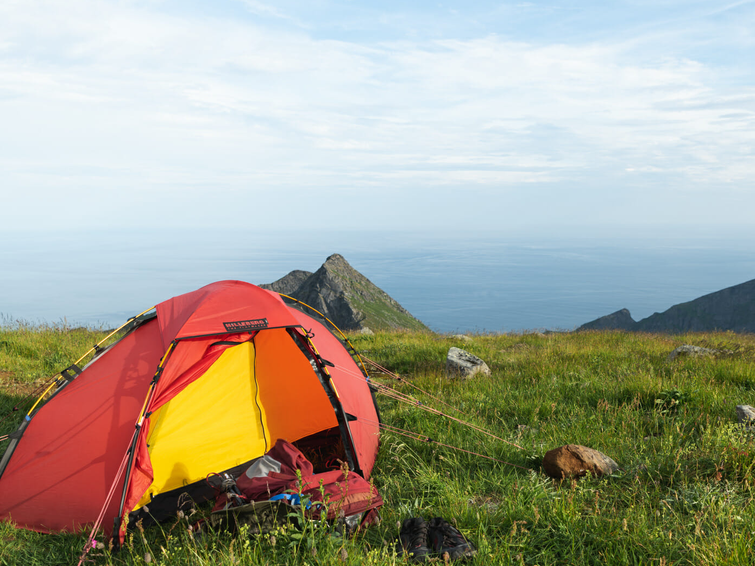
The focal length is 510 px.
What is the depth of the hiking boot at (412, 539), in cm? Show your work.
Endpoints: (412, 517), (415, 561)
Real size ≈ 35.7 cm
Size in the image = √((415 - 412)² + (561 - 517)²) = 44 px
Distance = focal length × real size / size in the image = 510 × 35.7 / 44 = 413.8 cm
